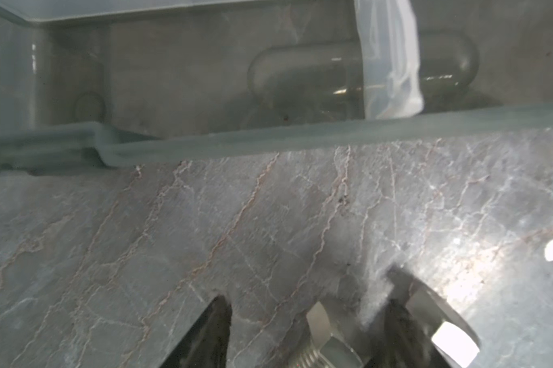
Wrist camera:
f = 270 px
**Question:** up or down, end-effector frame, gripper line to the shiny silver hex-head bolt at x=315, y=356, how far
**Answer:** down: 1 cm

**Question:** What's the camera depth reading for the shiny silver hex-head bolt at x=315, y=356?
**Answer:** 9 cm

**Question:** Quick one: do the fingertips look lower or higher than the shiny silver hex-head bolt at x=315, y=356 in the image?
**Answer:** higher

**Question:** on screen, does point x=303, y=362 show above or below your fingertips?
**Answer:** below

